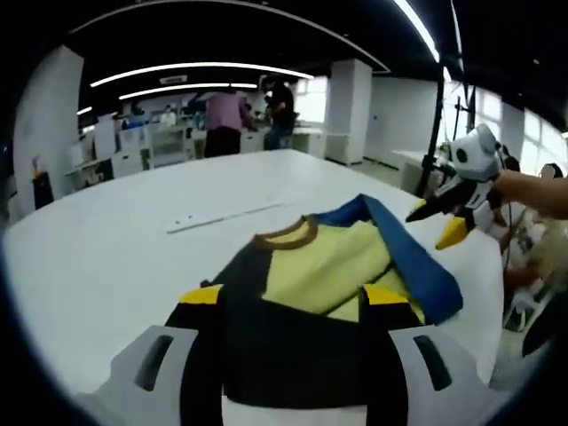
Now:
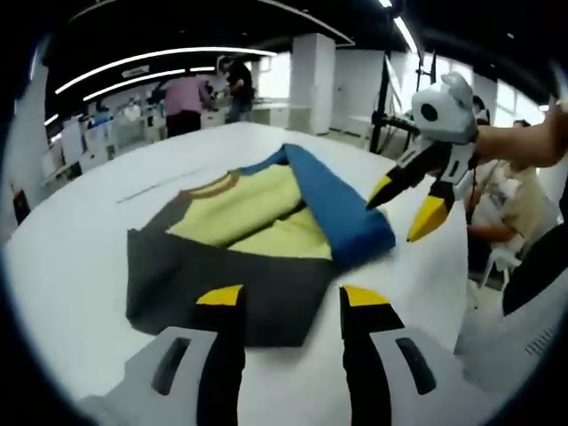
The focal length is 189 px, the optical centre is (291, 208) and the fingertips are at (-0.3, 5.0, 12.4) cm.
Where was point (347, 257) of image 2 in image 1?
[434, 320]
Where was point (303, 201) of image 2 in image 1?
[392, 264]
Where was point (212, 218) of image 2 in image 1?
[308, 281]
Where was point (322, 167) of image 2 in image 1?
[403, 226]
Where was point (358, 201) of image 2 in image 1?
[437, 266]
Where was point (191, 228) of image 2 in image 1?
[287, 293]
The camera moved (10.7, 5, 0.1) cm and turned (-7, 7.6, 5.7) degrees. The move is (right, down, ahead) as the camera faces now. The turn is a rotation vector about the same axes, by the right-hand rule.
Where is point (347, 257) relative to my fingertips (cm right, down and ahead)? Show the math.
Match in image 1: (434, 320)
Lens distortion: too large to triangulate
Estimated depth: about 19.0 cm
Right of the camera: about 6.0 cm
Down from the camera: about 5.2 cm
Offset = (right, down, depth) - fingertips = (6.0, 5.2, 19.0) - (-0.3, 5.0, 12.4) = (6.3, 0.2, 6.6) cm
Between the fingers? no
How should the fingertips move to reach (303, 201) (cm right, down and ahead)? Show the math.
Match in image 1: (392, 264)
Lens distortion: too large to triangulate
Estimated depth: about 28.4 cm
Right of the camera = (x - centre x) * depth / focal length = (303 - 291) * 28.4 / 189 = 1.8 cm
Down from the camera = (y - centre y) * depth / focal length = (201 - 208) * 28.4 / 189 = -1.1 cm
Offset = (right, down, depth) - fingertips = (1.8, -1.1, 28.4) - (-0.3, 5.0, 12.4) = (2.1, -6.1, 16.0) cm
Between the fingers? no
